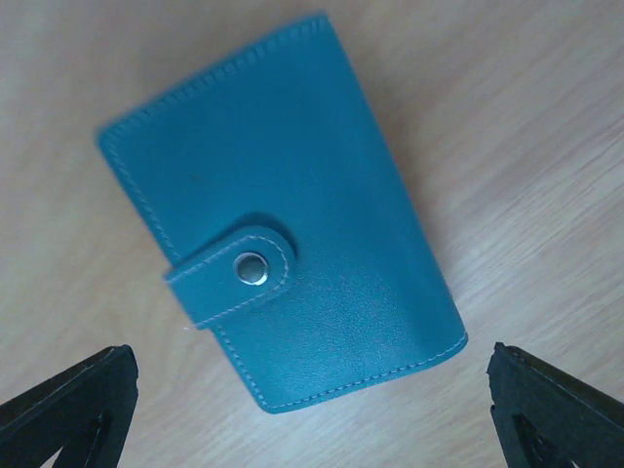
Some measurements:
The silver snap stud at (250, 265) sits 10.5 centimeters from the camera.
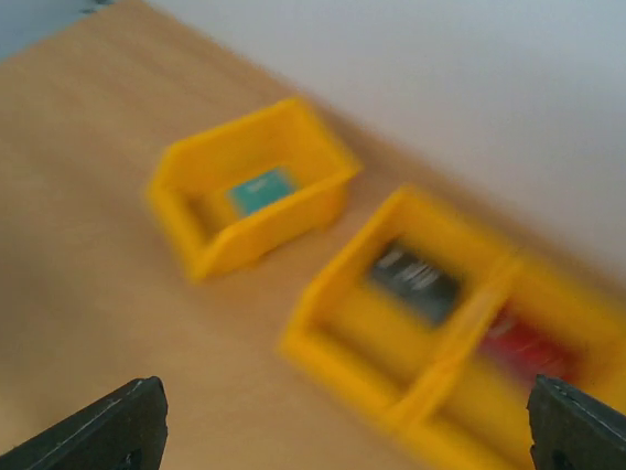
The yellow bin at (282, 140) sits 47.9 centimeters from the camera.
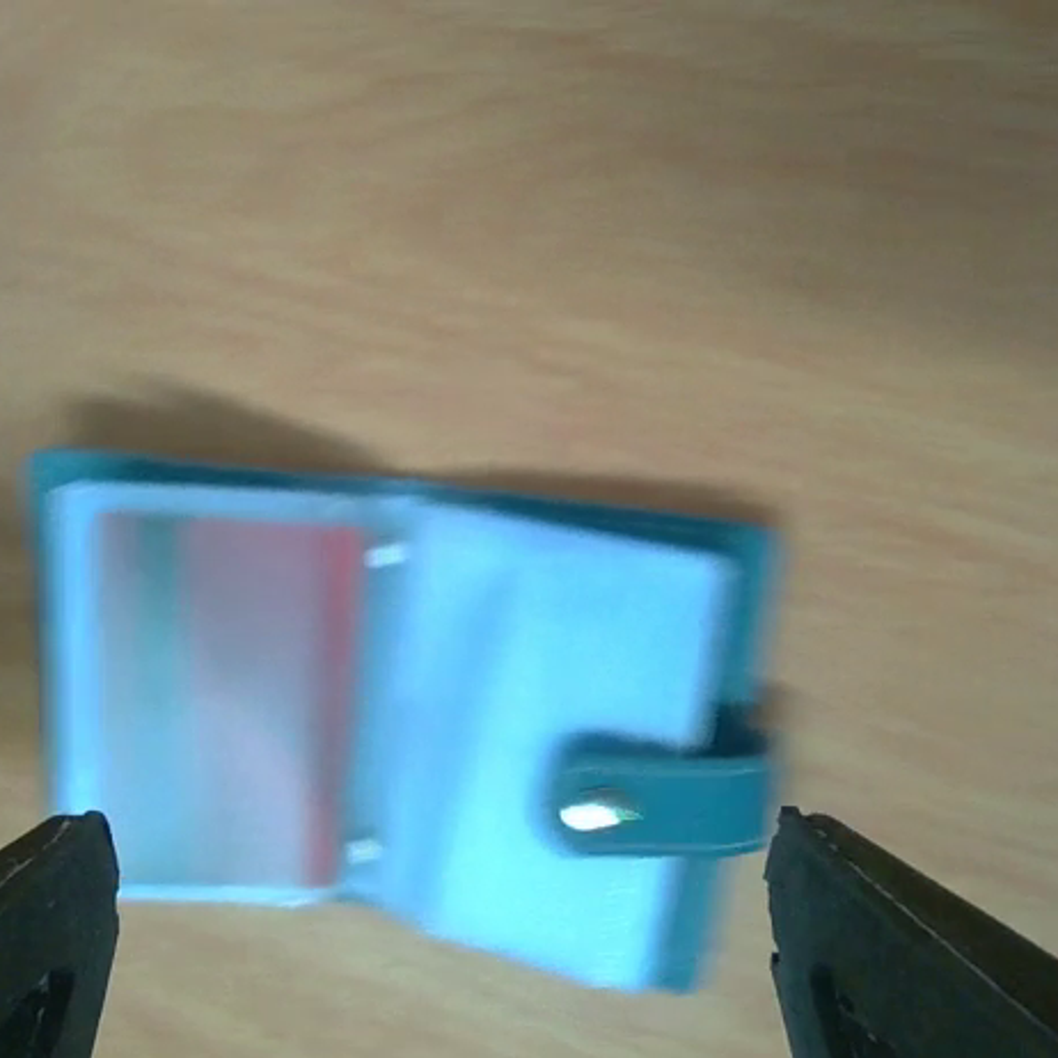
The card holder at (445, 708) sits 19.3 centimeters from the camera.
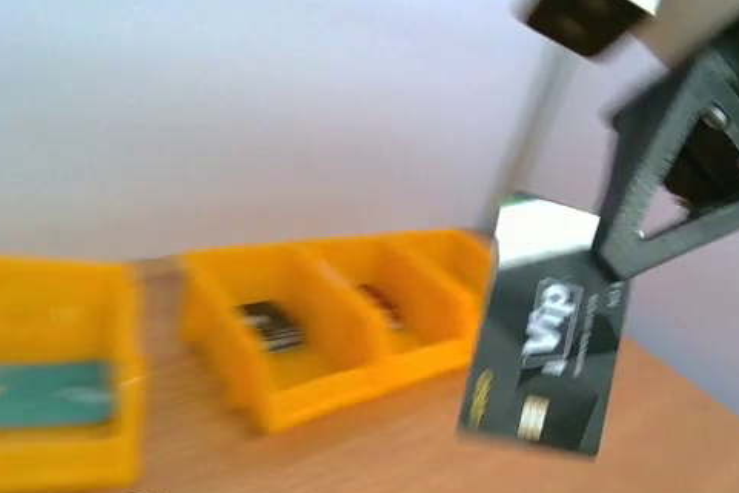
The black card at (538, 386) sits 20.6 centimeters from the camera.
